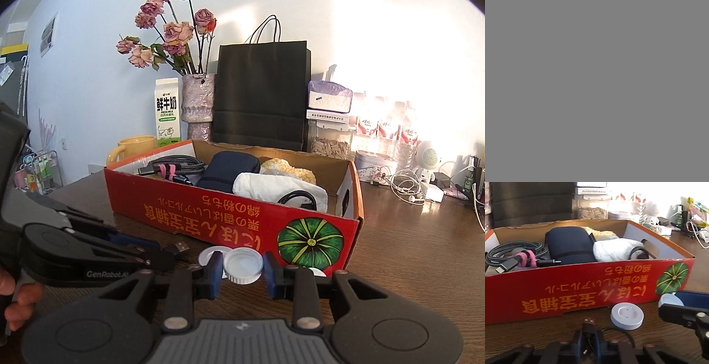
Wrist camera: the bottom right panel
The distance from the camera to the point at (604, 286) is 0.186 metres.
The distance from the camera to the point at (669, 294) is 0.169 metres.
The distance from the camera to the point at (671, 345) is 0.162 metres.
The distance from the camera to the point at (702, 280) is 0.311 metres.
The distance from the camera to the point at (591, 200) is 0.498 metres.
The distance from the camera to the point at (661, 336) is 0.175 metres.
